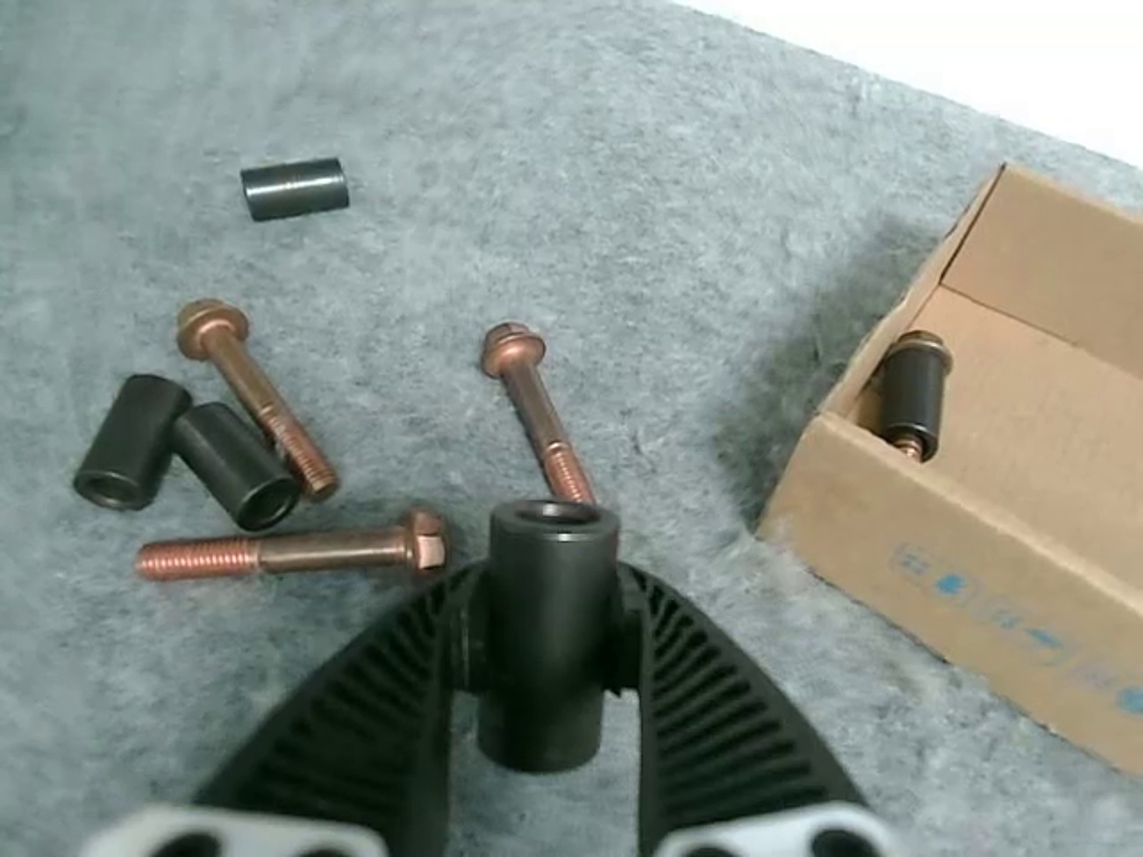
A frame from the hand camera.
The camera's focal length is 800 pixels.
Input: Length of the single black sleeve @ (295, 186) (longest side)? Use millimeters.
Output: 34
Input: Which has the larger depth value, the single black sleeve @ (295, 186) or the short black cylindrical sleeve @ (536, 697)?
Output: single black sleeve
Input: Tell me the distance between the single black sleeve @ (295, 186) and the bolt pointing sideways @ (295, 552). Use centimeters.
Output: 14.6
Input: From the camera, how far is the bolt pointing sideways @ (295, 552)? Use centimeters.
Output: 19.4
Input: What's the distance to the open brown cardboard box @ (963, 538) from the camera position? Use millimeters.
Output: 175
